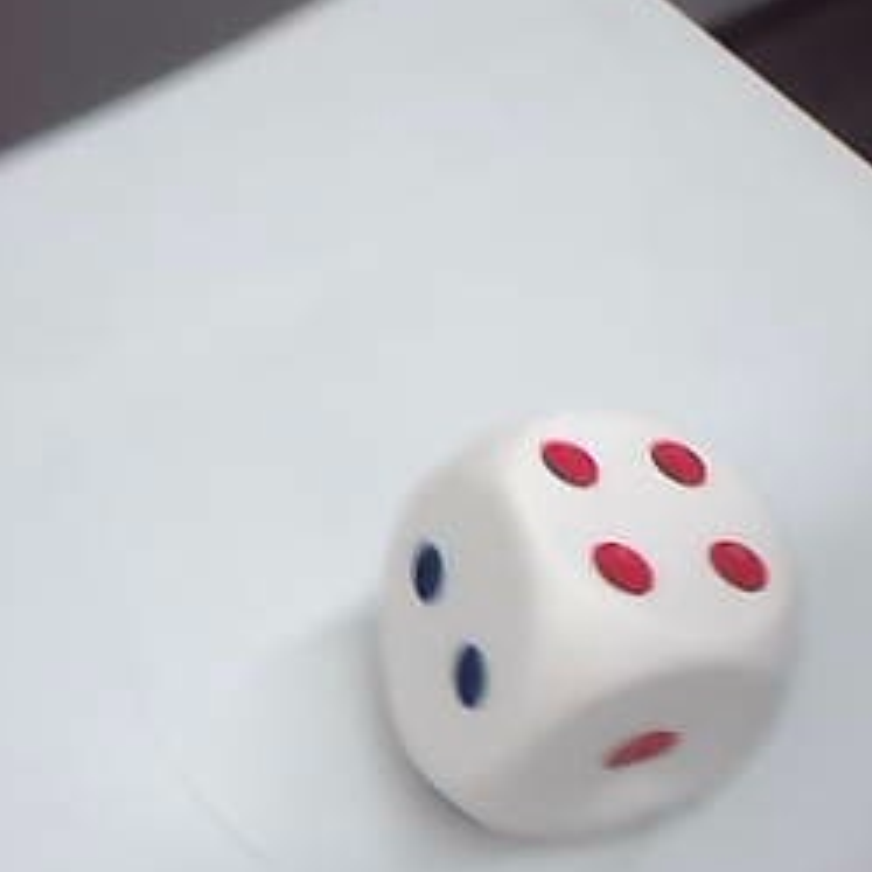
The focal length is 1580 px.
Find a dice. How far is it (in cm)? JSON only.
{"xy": [586, 586], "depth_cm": 35.0}
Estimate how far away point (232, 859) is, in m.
0.39
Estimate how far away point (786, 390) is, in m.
0.54
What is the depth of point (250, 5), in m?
1.11
